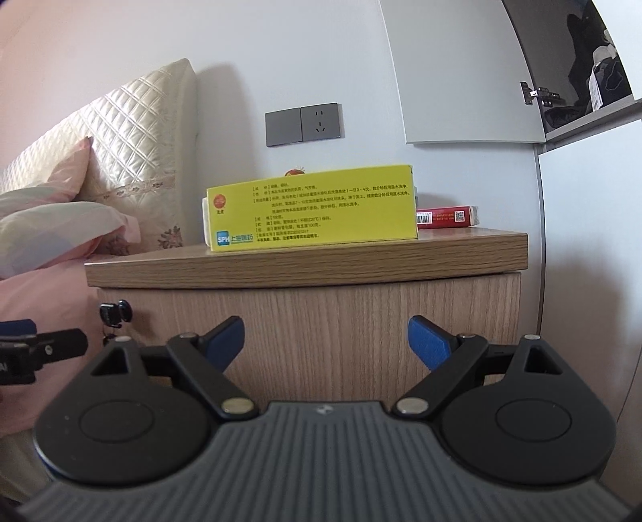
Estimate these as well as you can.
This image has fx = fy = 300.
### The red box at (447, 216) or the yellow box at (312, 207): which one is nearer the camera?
yellow box

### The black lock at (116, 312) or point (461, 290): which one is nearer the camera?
point (461, 290)

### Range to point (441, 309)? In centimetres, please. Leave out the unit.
19.5

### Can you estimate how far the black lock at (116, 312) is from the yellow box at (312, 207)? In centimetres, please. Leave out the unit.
21.5

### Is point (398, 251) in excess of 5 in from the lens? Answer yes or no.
Yes.

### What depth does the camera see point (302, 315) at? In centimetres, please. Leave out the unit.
21.3

